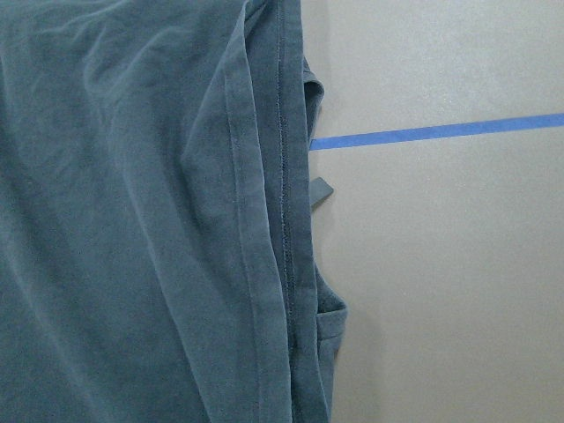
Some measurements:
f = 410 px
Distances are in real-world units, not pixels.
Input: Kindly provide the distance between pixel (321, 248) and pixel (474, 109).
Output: 6.1 inches
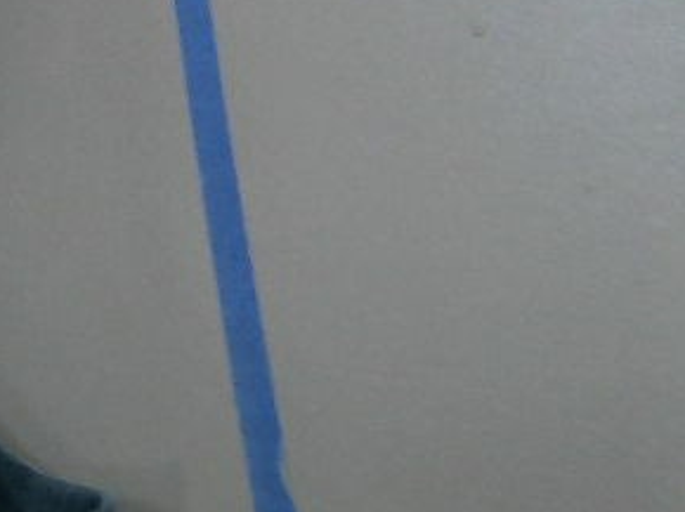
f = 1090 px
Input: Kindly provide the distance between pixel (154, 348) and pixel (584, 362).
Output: 4.2 inches
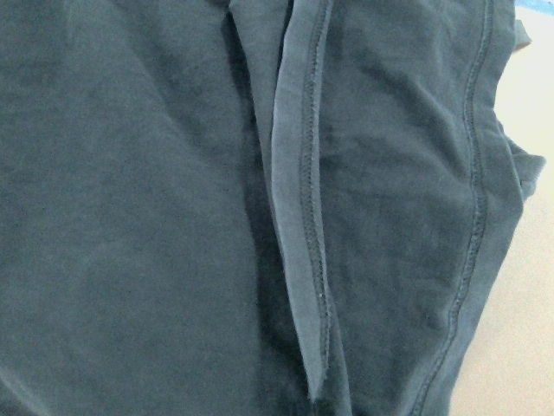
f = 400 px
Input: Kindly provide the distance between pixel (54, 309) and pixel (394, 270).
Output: 6.3 inches
